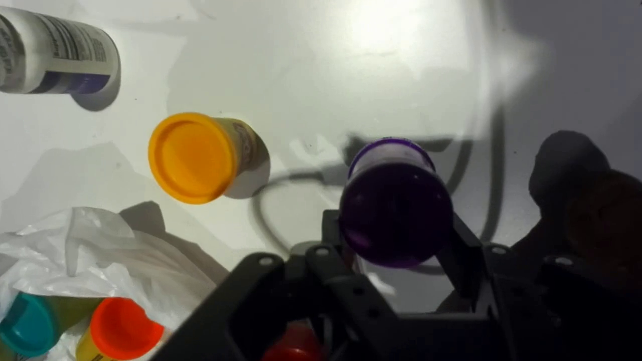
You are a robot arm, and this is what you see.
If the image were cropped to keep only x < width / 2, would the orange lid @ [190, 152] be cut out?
no
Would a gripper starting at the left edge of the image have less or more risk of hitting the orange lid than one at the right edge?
more
